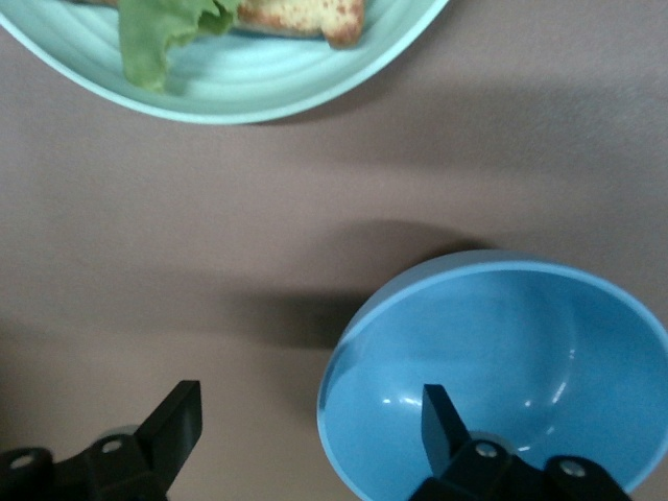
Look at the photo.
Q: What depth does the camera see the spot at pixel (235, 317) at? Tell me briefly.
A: The depth of the spot at pixel (235, 317) is 0.212 m.
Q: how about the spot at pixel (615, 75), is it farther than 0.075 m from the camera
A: yes
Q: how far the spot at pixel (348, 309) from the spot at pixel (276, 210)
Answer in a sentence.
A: The actual distance between the spot at pixel (348, 309) and the spot at pixel (276, 210) is close to 0.061 m.
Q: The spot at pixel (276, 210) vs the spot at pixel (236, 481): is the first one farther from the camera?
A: no
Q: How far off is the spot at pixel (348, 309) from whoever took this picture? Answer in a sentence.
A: The spot at pixel (348, 309) lies at roughly 0.205 m from the camera.
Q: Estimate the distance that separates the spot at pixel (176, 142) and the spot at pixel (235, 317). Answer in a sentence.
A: The segment joining the spot at pixel (176, 142) and the spot at pixel (235, 317) has a length of 0.091 m.
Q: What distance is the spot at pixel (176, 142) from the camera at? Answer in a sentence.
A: By my estimate, the spot at pixel (176, 142) is 0.180 m from the camera.
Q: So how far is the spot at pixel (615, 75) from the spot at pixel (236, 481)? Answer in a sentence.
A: The spot at pixel (236, 481) lies at a distance from the spot at pixel (615, 75) of about 0.295 m.
